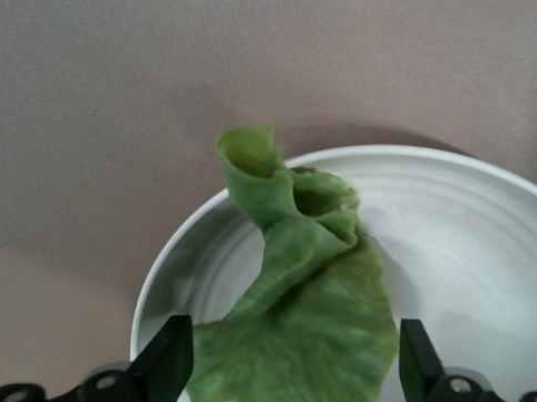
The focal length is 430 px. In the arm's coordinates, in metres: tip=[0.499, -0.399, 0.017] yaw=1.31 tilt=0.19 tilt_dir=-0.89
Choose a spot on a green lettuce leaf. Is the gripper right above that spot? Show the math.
Green lettuce leaf: pixel (299, 302)
Going straight down, the gripper lands at: (299, 336)
Error right in the picture ≈ 0.002 m
Error up in the picture ≈ 0.017 m
Picture right, in the arm's axes = (cos(yaw), sin(yaw)) = (cos(1.31), sin(1.31)) = (0.258, 0.966)
Picture up, in the arm's axes = (-sin(yaw), cos(yaw)) = (-0.966, 0.258)
Move = error right × picture right + error up × picture up = 0.002 × (0.258, 0.966) + 0.017 × (-0.966, 0.258) = (-0.016, 0.006) m
Goal = tip + move = (0.499, -0.399) + (-0.016, 0.006) = (0.483, -0.393) m
Length of the move = √((-0.016)² + 0.006²) = 0.017 m
Lined up (within 0.02 m)? 0.017 < 0.02, so yes
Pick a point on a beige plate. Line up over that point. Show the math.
Beige plate: pixel (498, 267)
Going straight down, the gripper lands at: (299, 336)
Error right in the picture ≈ 0.076 m
Error up in the picture ≈ 0.030 m
Picture right, in the arm's axes = (cos(yaw), sin(yaw)) = (cos(1.31), sin(1.31)) = (0.258, 0.966)
Picture up, in the arm's axes = (-sin(yaw), cos(yaw)) = (-0.966, 0.258)
Move = error right × picture right + error up × picture up = 0.076 × (0.258, 0.966) + 0.030 × (-0.966, 0.258) = (-0.009, 0.081) m
Goal = tip + move = (0.499, -0.399) + (-0.009, 0.081) = (0.490, -0.318) m
Length of the move = √((-0.009)² + 0.081²) = 0.081 m
Lined up already (within 0.02 m)? 0.081 ≥ 0.02, so no
